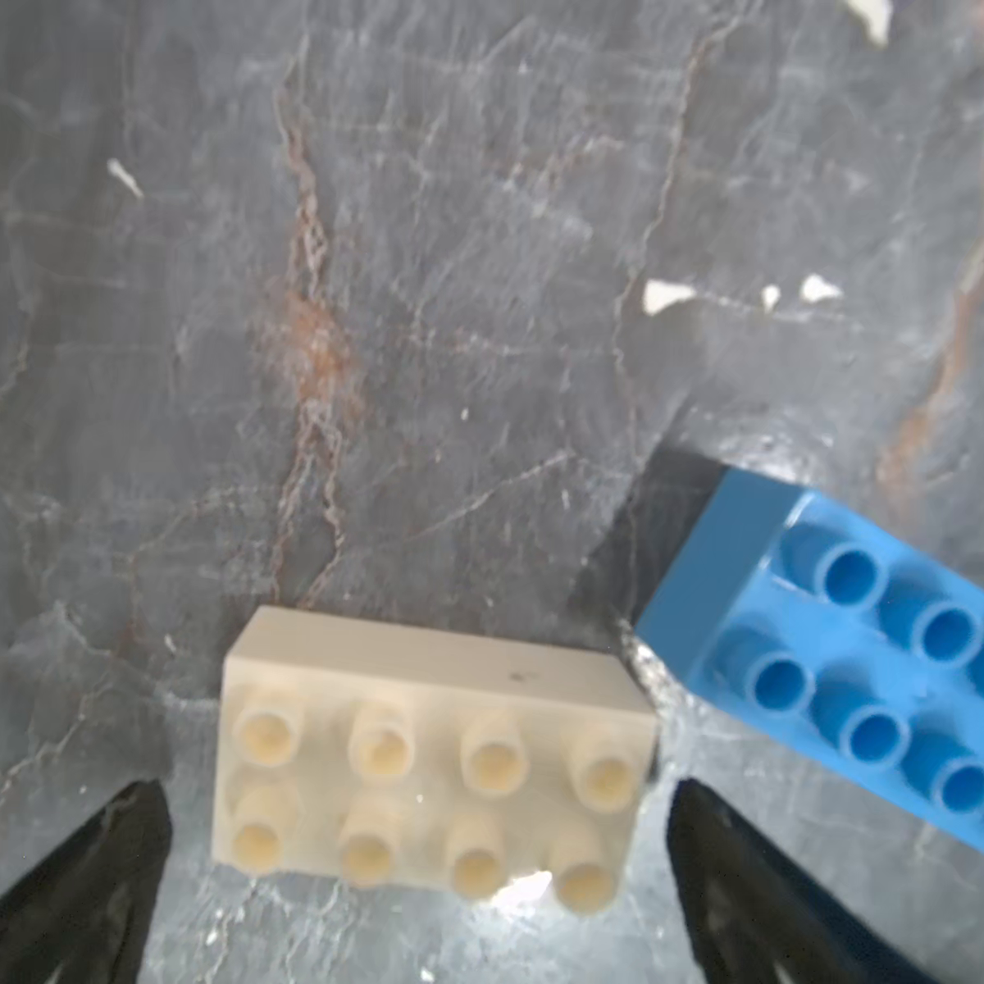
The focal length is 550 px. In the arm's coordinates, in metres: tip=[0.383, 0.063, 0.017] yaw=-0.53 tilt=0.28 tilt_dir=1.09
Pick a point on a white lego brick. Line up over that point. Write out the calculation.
White lego brick: pixel (435, 749)
Going straight down, the gripper lands at: (428, 807)
Offset right in the image ~ 0.001 m
Offset up in the image ~ 0.019 m
Image right, in the arm's axes = (cos(yaw), sin(yaw)) = (cos(-0.53), sin(-0.53)) = (0.863, -0.506)
Image up, in the arm's axes = (-sin(yaw), cos(yaw)) = (0.506, 0.863)
Move = offset right * image right + offset up * image up = 0.001 * (0.863, -0.506) + 0.019 * (0.506, 0.863) = (0.010, 0.016) m
Target = tip + move = (0.383, 0.063) + (0.010, 0.016) = (0.393, 0.079) m
Distance to move = sqrt(0.010**2 + 0.016**2) = 0.019 m
Already lined up (within 0.02 m)? 0.019 < 0.02, so yes
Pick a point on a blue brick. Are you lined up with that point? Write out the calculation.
Blue brick: pixel (903, 672)
Going straight down, the gripper lands at: (428, 807)
Offset right in the image ~ 0.066 m
Offset up in the image ~ 0.030 m
Image right, in the arm's axes = (cos(yaw), sin(yaw)) = (cos(-0.53), sin(-0.53)) = (0.863, -0.506)
Image up, in the arm's axes = (-sin(yaw), cos(yaw)) = (0.506, 0.863)
Move = offset right * image right + offset up * image up = 0.066 * (0.863, -0.506) + 0.030 * (0.506, 0.863) = (0.072, -0.008) m
Target = tip + move = (0.383, 0.063) + (0.072, -0.008) = (0.455, 0.055) m
Distance to move = sqrt(0.072**2 + (-0.008)**2) = 0.072 m
Lined up (within 0.02 m)? 0.072 >= 0.02, so no
